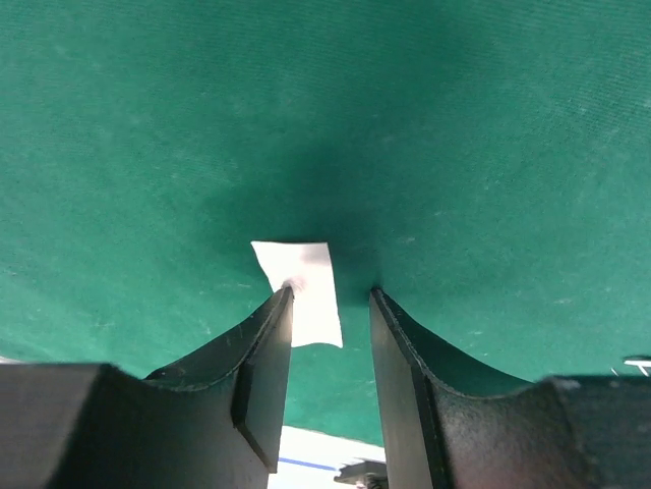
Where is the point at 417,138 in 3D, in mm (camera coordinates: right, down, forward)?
(19, -26, 91)

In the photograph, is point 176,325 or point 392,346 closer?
point 392,346

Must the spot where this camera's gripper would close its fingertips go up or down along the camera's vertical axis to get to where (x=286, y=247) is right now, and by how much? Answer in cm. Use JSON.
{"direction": "up", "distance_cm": 1.9}

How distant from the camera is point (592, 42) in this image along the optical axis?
0.072 meters

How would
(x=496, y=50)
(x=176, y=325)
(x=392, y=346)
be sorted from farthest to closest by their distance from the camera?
1. (x=176, y=325)
2. (x=392, y=346)
3. (x=496, y=50)

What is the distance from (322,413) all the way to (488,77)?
22.1 cm

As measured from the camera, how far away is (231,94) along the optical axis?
85mm

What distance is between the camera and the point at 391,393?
0.100m

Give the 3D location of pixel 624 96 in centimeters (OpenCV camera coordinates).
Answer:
(5.9, -3.1, 8.0)

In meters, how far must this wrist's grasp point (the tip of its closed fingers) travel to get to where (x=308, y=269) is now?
0.021

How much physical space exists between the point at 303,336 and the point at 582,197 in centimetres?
11.6

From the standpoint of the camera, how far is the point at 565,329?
0.513 feet

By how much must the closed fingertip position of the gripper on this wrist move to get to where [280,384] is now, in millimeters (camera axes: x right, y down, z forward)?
(-14, 21, -32)

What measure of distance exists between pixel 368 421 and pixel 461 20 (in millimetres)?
242

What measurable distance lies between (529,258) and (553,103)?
0.054 m

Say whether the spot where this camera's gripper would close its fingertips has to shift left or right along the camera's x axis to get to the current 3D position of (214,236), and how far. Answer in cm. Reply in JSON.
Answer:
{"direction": "left", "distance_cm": 3.5}

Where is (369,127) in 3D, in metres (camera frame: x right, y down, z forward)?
(0.008, -0.027, 0.089)

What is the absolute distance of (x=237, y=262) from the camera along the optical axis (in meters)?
0.133

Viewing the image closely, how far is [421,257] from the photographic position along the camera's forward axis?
0.125 metres

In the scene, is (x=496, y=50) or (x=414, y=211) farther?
(x=414, y=211)

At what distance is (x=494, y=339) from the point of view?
166 millimetres

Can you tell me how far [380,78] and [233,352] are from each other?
0.065 m

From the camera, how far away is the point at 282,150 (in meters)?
0.096

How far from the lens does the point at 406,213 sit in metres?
0.110

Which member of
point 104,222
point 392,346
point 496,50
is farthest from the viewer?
point 104,222

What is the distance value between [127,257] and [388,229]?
0.088m
